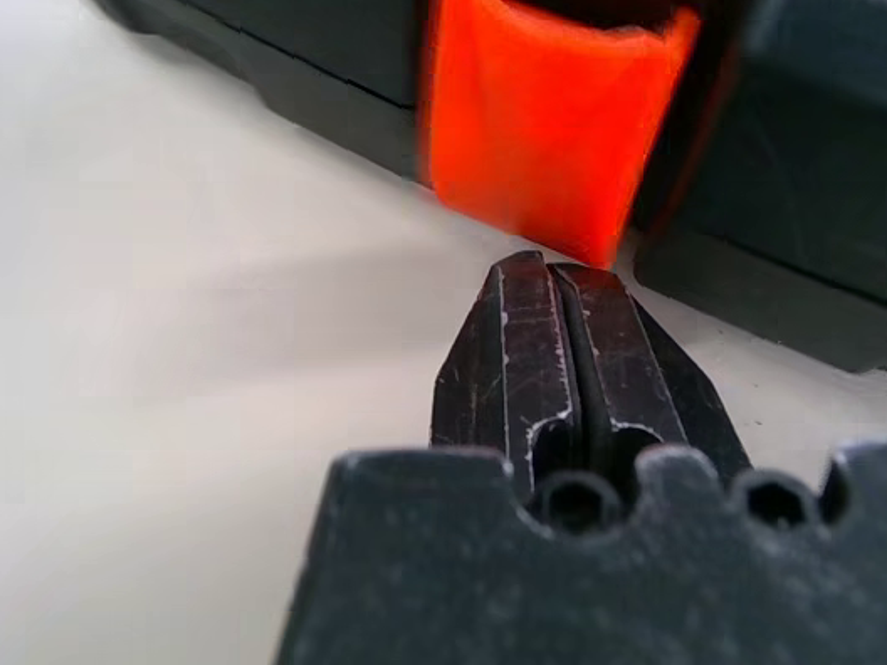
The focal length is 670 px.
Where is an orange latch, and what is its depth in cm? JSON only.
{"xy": [546, 111], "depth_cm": 7.4}
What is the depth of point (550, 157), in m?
0.08
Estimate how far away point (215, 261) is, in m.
0.11
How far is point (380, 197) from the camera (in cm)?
11.3
